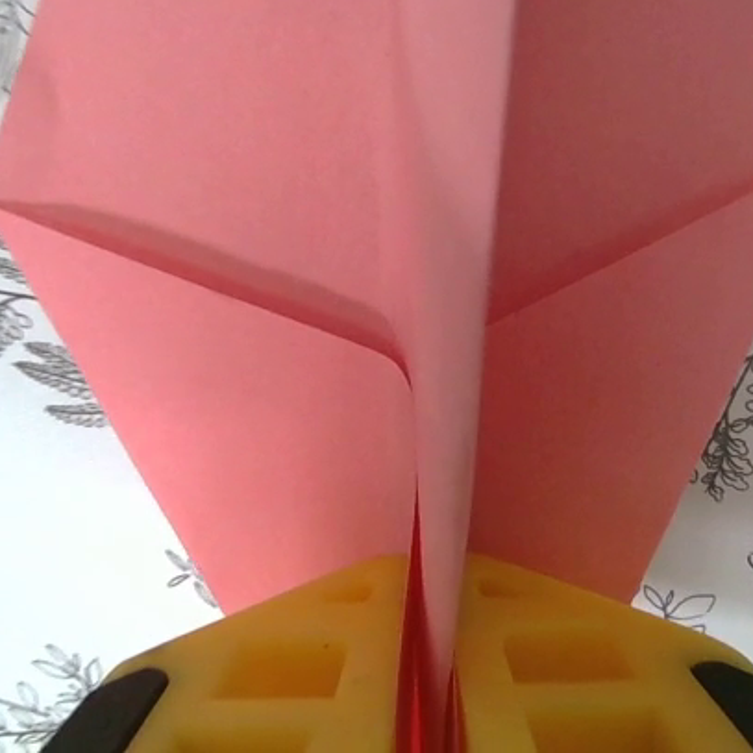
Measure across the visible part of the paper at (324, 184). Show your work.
Actual size ≈ 9.2 cm
Edge pixels: (30, 49), (732, 372)
Size in the image = √((732 - 30)² + (372 - 49)²) = 773 px
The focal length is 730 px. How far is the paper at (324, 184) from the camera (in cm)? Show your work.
Depth = focal length · actual size / size in the image = 730 · 9.2 / 773 = 8.7 cm
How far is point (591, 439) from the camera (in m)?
0.088
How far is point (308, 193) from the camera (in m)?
0.085
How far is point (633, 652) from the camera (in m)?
0.065
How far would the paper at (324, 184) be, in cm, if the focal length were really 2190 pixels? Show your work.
Depth = focal length · actual size / size in the image = 2190 · 9.2 / 773 = 26.1 cm
